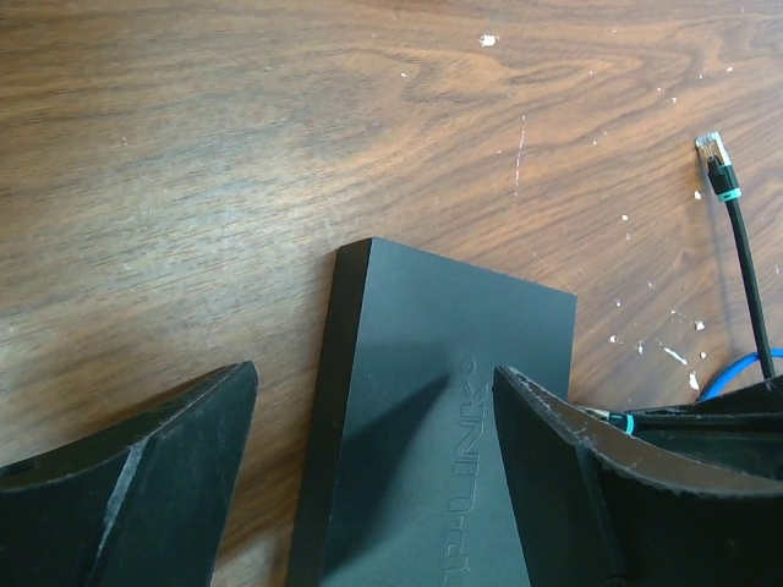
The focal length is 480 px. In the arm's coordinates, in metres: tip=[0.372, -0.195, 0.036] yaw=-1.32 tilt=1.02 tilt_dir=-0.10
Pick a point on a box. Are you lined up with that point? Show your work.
Box: at (441, 404)
Where the gripper would land, going straight down: (373, 376)
Offset right in the image ≈ 0.026 m
Offset up in the image ≈ -0.010 m
Image right, in the arm's axes = (cos(yaw), sin(yaw)) = (cos(-1.32), sin(-1.32)) = (0.248, -0.969)
Image up, in the arm's axes = (-sin(yaw), cos(yaw)) = (0.969, 0.248)
Move = offset right × image right + offset up × image up = 0.026 × (0.248, -0.969) + (-0.010) × (0.969, 0.248) = (-0.003, -0.028) m
Target = tip + move = (0.372, -0.195) + (-0.003, -0.028) = (0.369, -0.223) m
Distance to move = √((-0.003)² + (-0.028)²) = 0.028 m
Lined up (within 0.02 m)? 0.028 ≥ 0.02, so no
